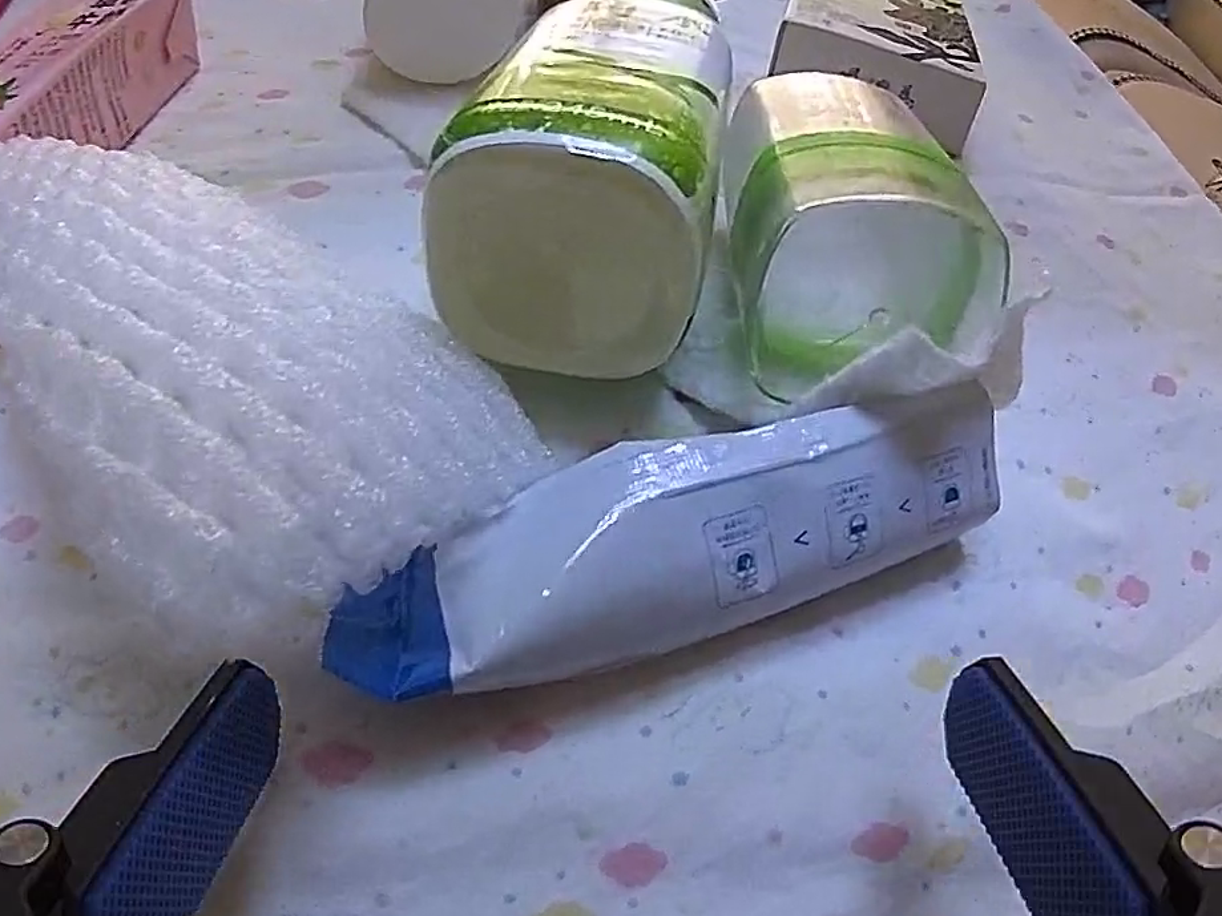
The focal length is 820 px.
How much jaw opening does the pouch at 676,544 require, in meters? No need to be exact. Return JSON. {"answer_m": 0.03}
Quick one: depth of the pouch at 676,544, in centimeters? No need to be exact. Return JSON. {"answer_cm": 12}
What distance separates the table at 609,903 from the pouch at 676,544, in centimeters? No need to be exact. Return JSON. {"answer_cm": 6}
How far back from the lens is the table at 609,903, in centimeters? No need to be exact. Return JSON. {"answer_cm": 11}
